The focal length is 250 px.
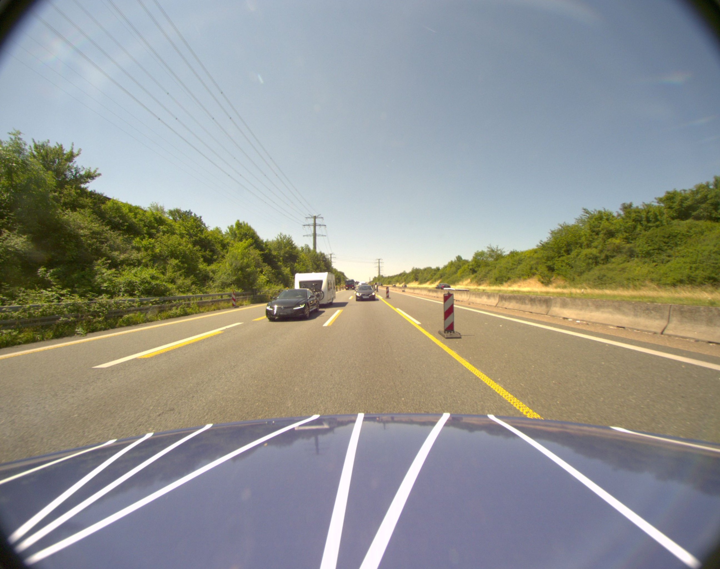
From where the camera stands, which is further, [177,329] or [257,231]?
[257,231]

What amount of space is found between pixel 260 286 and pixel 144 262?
50.3ft

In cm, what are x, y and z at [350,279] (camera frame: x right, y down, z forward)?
(-324, -224, 7336)

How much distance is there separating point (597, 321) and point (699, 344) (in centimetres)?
258

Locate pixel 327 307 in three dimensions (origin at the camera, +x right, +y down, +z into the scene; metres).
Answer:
(-2.38, 1.42, 17.85)

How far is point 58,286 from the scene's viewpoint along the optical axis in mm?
11628

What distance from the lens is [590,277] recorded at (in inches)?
1252

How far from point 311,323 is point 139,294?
34.4ft

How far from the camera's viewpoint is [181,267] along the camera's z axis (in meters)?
19.8

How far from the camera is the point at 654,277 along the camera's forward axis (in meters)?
25.0

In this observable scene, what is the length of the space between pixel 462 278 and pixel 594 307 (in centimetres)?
7239

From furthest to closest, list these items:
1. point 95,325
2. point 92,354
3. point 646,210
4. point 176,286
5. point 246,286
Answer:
point 646,210 → point 246,286 → point 176,286 → point 95,325 → point 92,354

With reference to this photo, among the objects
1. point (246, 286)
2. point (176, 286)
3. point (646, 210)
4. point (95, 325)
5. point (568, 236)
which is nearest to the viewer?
point (95, 325)

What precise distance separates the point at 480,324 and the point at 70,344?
13992 millimetres

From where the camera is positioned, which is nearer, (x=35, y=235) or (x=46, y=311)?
(x=46, y=311)

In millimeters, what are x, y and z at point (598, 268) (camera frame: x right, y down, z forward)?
(30200, -2427, 32187)

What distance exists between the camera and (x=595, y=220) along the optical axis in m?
35.7

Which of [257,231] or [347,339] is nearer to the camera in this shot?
[347,339]

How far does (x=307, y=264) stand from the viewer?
64.1 m

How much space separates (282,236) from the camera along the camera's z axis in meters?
67.2

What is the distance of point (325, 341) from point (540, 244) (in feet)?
160

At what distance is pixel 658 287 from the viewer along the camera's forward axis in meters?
24.9

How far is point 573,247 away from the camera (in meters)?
38.9
